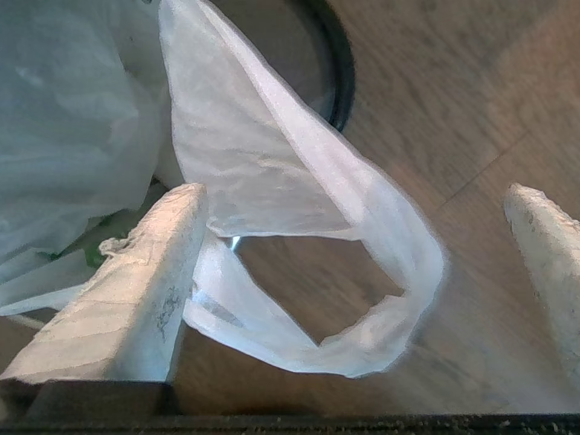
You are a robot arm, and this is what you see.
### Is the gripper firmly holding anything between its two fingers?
No, the fingers are wide apart and do not appear to be gripping anything.

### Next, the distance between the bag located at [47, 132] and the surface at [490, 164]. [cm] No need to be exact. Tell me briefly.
roughly 43 cm

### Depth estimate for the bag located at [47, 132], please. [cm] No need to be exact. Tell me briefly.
About 26 cm from the camera.

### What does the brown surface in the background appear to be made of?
It appears to be made of wood or a wood-like material.

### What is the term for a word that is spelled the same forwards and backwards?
Such a word is called a palindrome.

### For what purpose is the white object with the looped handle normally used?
It is normally used for carrying items such as shopping.

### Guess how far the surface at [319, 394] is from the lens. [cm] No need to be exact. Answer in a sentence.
It's roughly 65 cm from the lens.

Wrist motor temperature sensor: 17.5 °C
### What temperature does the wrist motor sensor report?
The wrist motor sensor reports a temperature of 17.5 °C.

